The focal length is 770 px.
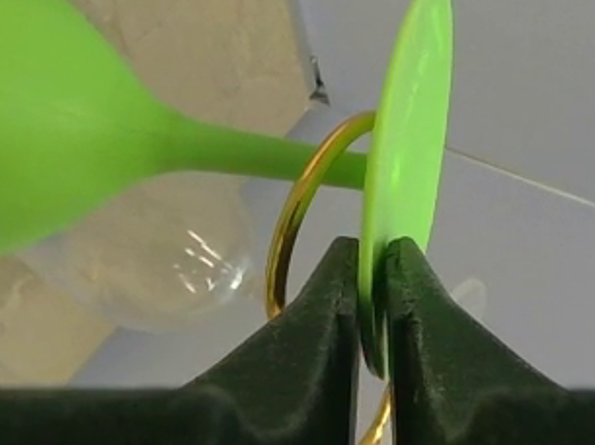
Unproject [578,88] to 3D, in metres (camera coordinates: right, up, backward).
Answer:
(0.216, 0.102, -0.565)

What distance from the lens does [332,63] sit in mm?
718

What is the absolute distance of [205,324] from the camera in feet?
2.091

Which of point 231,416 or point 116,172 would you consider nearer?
point 231,416

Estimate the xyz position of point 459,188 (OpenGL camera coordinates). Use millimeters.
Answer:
(148, 31, -690)

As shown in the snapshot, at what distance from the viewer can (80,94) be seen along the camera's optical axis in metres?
0.155

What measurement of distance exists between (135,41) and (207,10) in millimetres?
71

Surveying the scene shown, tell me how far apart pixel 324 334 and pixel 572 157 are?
1.918 feet

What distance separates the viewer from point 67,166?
156 mm

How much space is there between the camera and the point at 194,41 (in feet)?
1.837

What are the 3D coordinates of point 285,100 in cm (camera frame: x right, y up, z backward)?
(-1.0, 11.1, -69.2)

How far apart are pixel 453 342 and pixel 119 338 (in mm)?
575

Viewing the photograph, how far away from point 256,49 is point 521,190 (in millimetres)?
266

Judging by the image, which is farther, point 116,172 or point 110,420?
point 116,172

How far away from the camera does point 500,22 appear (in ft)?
1.835

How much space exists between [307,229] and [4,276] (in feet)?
0.879

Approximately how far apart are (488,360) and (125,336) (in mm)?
581

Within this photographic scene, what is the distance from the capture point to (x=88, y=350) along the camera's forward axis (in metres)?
0.602

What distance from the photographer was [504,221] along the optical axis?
660 millimetres

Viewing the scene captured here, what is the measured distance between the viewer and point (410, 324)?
9.6 centimetres
